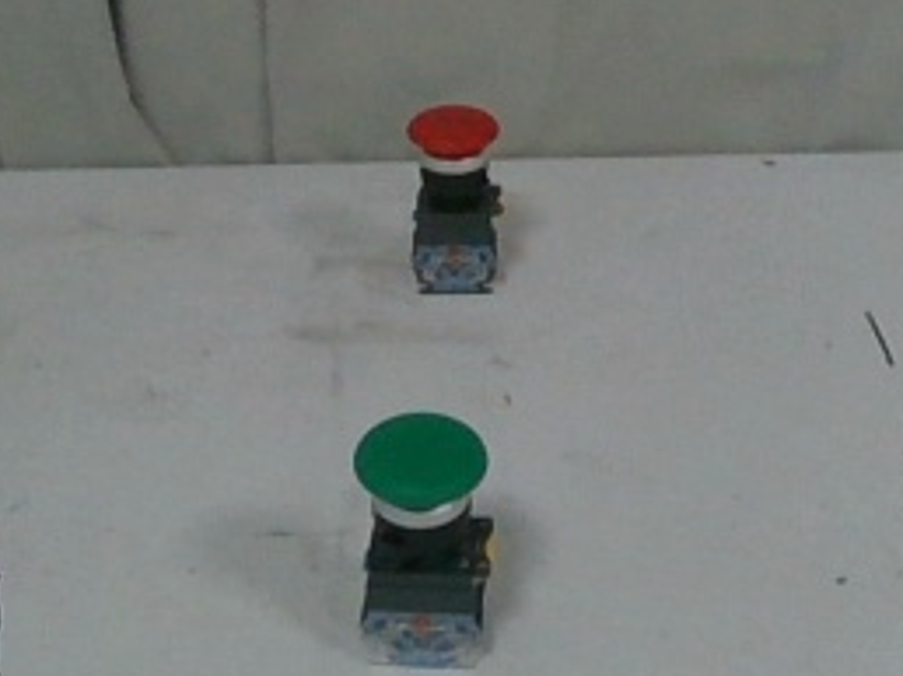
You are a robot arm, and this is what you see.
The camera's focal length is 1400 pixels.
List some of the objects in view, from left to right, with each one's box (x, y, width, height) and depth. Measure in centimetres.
green push button: [354, 413, 136, 112]; 39.3 cm
red push button: [406, 105, 94, 56]; 57.6 cm

